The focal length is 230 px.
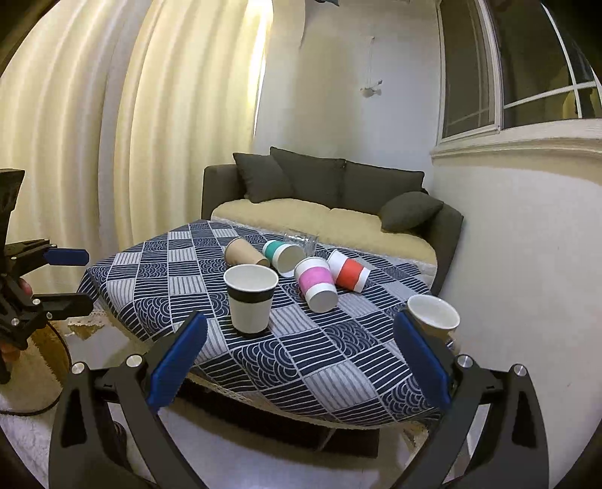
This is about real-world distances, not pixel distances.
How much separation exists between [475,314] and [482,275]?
0.147 meters

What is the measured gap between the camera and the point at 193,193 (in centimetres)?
133.7

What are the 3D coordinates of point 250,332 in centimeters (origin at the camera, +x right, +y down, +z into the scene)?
(-6.9, 12.0, 31.6)

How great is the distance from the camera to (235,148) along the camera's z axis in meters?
1.648

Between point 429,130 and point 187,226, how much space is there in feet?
5.372

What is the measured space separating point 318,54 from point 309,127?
649 millimetres

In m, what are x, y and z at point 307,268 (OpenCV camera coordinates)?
(0.017, 0.035, 0.433)

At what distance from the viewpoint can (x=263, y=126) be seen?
1649 mm

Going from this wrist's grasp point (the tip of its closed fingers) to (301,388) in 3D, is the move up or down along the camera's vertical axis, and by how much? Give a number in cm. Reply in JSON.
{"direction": "down", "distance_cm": 15.1}

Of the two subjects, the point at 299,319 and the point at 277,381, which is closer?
the point at 277,381

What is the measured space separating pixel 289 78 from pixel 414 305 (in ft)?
6.005

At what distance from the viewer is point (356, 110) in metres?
1.411

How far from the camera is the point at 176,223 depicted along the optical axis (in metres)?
1.242

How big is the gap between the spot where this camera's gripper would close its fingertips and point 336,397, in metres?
0.218

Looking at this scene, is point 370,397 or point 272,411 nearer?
point 370,397

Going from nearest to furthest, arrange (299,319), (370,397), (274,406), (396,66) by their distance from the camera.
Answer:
(370,397) → (274,406) → (299,319) → (396,66)

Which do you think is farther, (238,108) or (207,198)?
(238,108)

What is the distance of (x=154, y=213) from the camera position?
106.9 cm

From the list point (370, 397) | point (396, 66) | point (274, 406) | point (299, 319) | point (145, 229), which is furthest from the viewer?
point (396, 66)

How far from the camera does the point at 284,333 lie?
338 mm

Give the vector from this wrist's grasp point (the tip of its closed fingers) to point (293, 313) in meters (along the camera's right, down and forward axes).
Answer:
(-0.010, 0.075, 0.263)

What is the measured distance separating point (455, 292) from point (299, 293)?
2.621ft

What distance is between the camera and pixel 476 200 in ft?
2.473

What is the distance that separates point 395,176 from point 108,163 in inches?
60.81

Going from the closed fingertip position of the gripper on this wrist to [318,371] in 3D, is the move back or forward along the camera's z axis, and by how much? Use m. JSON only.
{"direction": "forward", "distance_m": 0.148}

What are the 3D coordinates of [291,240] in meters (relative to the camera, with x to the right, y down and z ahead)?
(-0.018, -0.024, 0.589)

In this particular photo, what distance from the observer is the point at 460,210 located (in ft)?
2.992
